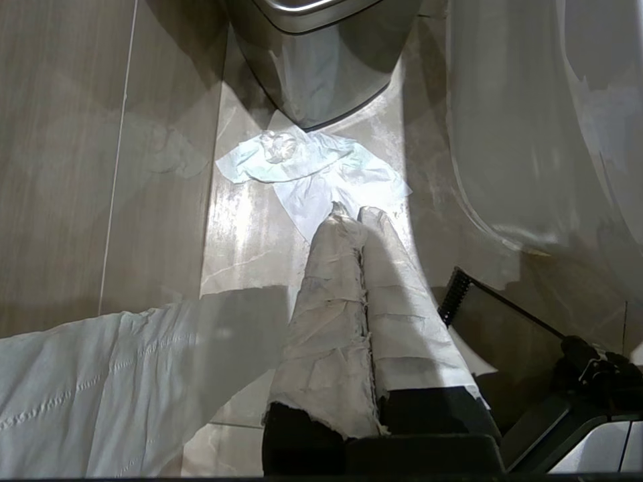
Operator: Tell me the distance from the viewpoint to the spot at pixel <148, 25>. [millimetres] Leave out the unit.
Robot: 388
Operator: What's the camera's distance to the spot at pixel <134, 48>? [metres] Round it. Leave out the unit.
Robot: 0.37
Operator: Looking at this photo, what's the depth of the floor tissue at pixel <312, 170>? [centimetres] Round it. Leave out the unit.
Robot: 64
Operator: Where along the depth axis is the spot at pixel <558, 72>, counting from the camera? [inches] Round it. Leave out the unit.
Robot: 12
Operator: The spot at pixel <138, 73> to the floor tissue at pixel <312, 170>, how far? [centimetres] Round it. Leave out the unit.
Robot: 30
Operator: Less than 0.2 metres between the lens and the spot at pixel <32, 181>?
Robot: nope
